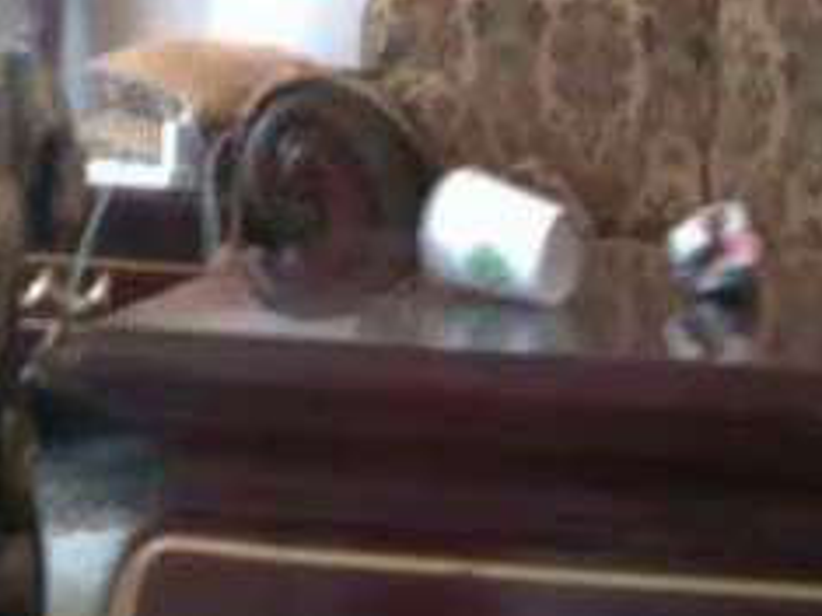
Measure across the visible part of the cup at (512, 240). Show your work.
Actual size ≈ 11.7 cm
Edges: (425, 219), (581, 258)
Size in the image = √((581 − 425)² + (258 − 219)²) = 161 px
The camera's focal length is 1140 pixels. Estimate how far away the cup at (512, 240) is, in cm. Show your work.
Distance from the camera = focal length × actual size / size in the image = 1140 × 11.7 / 161 = 82.8 cm
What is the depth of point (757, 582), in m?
0.70
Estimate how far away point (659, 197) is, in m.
2.38
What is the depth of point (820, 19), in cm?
240.9
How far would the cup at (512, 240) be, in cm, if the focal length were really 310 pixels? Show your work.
Distance from the camera = focal length × actual size / size in the image = 310 × 11.7 / 161 = 22.5 cm
